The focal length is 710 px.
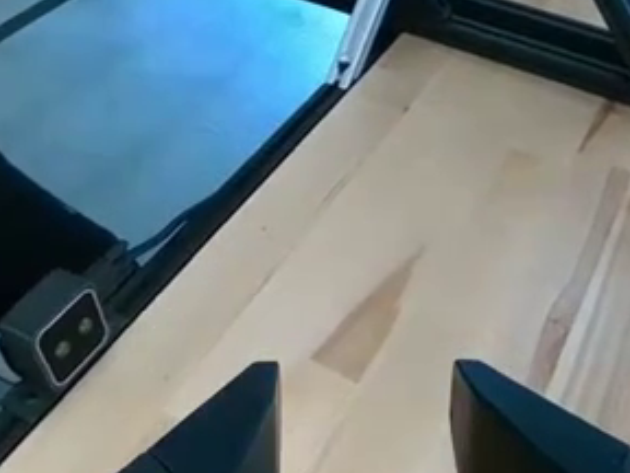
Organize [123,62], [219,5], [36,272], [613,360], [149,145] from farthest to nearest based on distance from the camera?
[219,5] → [123,62] → [149,145] → [36,272] → [613,360]

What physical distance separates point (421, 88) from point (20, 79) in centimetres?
176.1

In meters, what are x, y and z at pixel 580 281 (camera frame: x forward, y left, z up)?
(0.460, -0.172, -0.029)

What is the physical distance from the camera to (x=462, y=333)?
42.5 centimetres

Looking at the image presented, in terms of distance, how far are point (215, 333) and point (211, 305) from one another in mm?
22

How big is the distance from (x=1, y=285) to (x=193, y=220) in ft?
1.550

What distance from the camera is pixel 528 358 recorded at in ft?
1.360

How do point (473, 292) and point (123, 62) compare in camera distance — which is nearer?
point (473, 292)

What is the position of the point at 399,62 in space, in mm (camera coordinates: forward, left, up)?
(629, -74, 152)

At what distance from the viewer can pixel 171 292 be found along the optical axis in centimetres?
43.5

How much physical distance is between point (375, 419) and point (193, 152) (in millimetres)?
1544

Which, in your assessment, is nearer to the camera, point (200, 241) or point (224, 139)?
point (200, 241)

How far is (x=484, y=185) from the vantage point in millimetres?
520

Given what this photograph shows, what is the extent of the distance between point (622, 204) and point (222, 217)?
0.940 feet

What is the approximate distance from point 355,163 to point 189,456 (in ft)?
1.535

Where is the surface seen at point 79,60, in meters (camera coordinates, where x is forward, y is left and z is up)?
(2.140, 0.708, 0.528)

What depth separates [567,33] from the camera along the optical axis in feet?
2.078

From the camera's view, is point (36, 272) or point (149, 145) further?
point (149, 145)

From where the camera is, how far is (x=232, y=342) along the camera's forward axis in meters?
0.411

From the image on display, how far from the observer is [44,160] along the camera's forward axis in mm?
1809

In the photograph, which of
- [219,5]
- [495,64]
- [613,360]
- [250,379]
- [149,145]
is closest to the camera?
[250,379]

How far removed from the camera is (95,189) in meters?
1.737

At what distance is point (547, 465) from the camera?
71 mm
